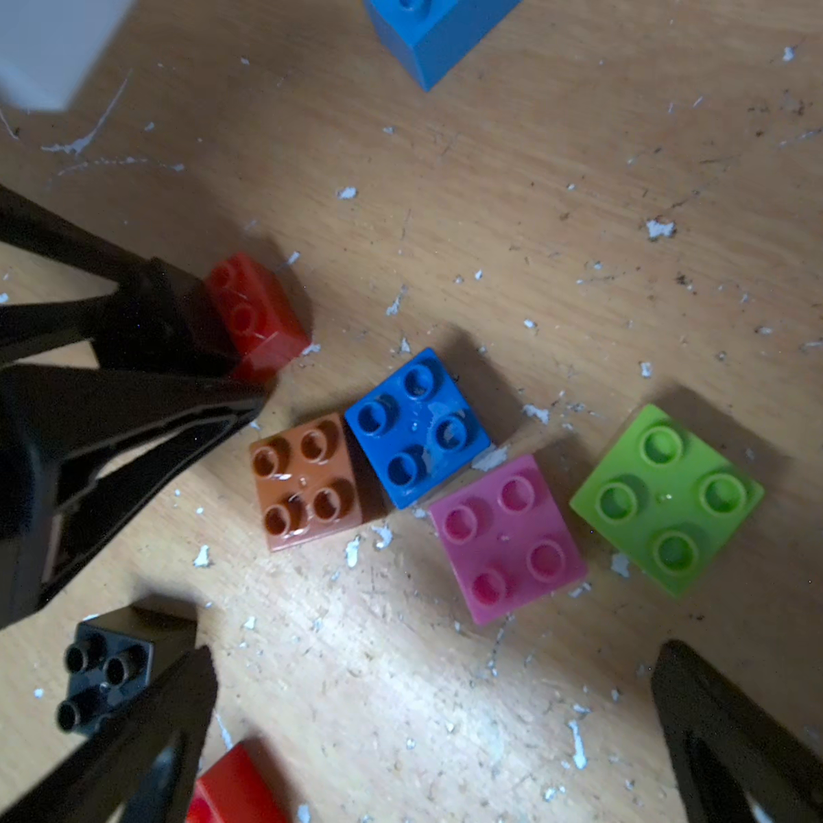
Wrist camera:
### After the wrist spins the camera half a turn around its viewing axis, where would the orange brick at (302, 464) be relative to the pink brick at (503, 533): right or left?
Right.

### Swiping on a touchscreen showing this image from the pink brick at (503, 533) straight over to the orange brick at (302, 464), would the swipe go left or right?
Left.

